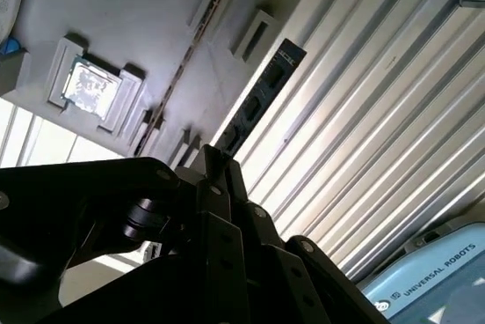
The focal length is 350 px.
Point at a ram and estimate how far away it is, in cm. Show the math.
Position in the image: (263, 98)
Edge pixels: (225, 151), (295, 45)
Size in the image = sqrt((295 - 225)**2 + (151 - 45)**2) = 127 px
Real size ~ 5.2 cm
Depth = focal length * real size / size in the image = 350 * 5.2 / 127 = 14.3 cm
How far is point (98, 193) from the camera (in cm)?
9.0
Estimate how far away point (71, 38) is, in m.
0.256
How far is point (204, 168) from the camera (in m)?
0.138
